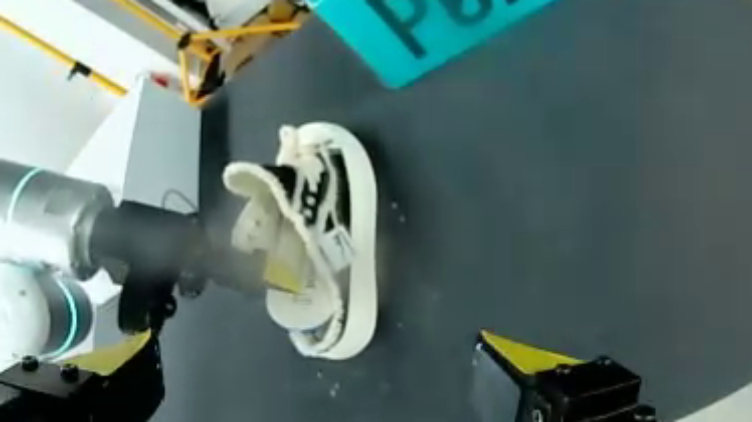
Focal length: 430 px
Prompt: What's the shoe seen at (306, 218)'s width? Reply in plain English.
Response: Somewhere near 13.5 cm.

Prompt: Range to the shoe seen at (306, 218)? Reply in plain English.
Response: Looks like 37.8 cm.

